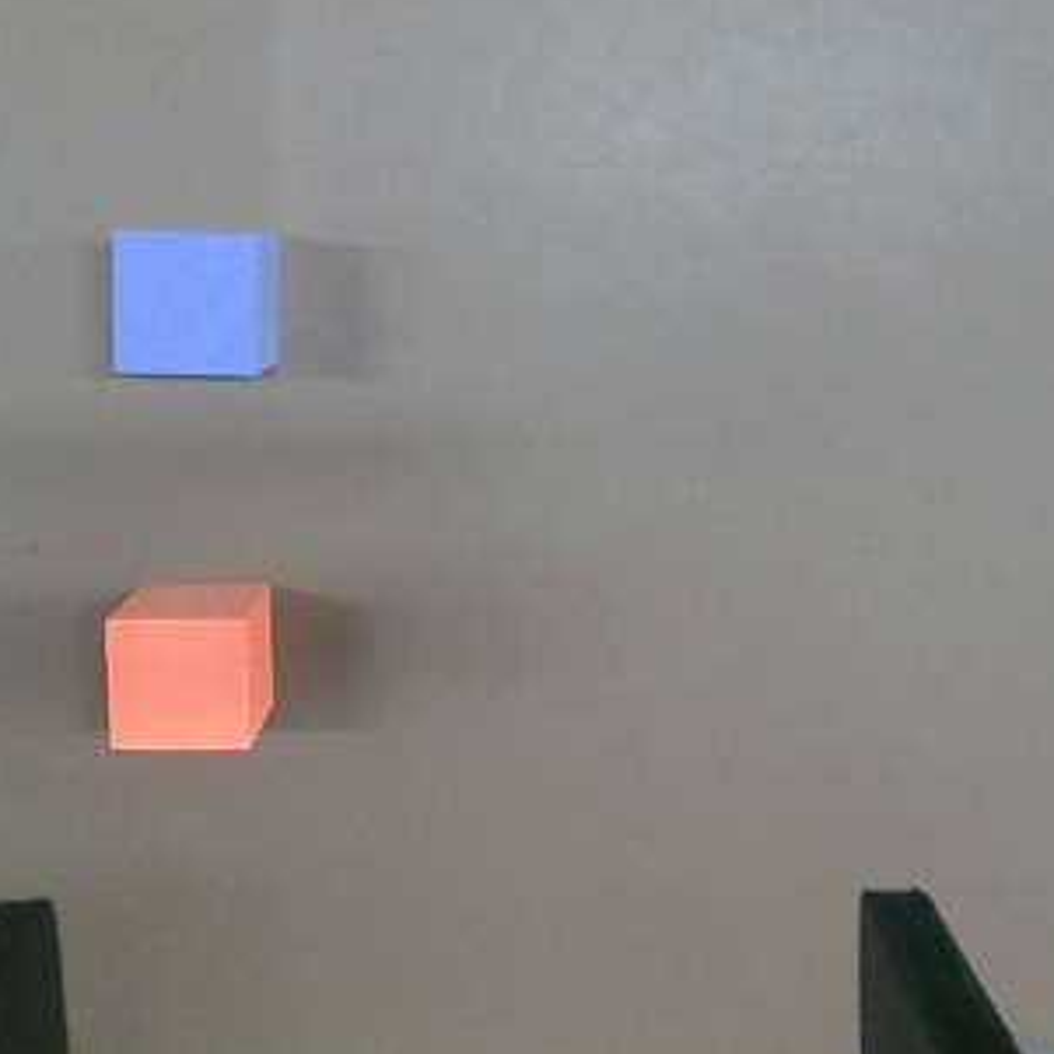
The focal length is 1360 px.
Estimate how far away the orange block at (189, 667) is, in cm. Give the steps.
Actual size ≈ 7.3 cm
Edge pixels: (189, 586), (189, 747)
Apparent size = 747 - 586 = 161 px
Distance from the camera = focal length * actual size / apparent size = 1360 * 7.3 / 161 = 61.7 cm
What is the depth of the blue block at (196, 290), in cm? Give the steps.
Actual size ≈ 6.1 cm
Edge pixels: (196, 232), (196, 376)
Apparent size = 376 - 232 = 144 px
Distance from the camera = focal length * actual size / apparent size = 1360 * 6.1 / 144 = 57.6 cm
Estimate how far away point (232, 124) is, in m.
0.621
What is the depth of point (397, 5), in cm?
61.5
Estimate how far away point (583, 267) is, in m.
0.635
